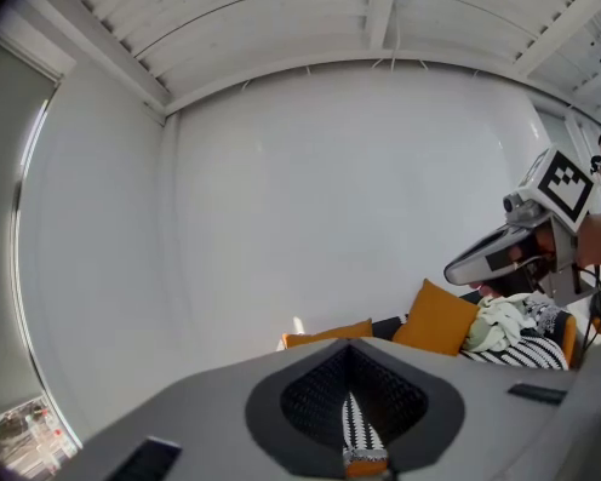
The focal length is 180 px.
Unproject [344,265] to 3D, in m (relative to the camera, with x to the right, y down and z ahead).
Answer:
(0.260, 0.151, 1.050)

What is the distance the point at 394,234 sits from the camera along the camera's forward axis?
3.320 ft

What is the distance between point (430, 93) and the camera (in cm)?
103.8

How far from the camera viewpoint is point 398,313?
968mm

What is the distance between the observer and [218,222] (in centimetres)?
120.8

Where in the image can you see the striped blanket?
(359, 424)

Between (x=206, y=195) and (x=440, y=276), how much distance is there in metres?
1.661

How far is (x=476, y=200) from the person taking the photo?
3.010 feet

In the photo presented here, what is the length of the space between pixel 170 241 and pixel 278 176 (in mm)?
898

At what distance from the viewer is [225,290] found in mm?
1165

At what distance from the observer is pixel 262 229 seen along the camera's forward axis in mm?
1154

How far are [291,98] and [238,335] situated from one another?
68.08 inches

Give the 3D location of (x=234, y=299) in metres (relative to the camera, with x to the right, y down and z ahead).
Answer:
(-0.437, 0.381, 1.152)

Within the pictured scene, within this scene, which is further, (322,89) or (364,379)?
(322,89)

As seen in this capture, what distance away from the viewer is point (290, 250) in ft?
3.659

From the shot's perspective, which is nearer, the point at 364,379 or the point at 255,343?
the point at 364,379

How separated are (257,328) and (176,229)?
3.006ft

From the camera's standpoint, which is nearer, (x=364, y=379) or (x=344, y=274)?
(x=364, y=379)
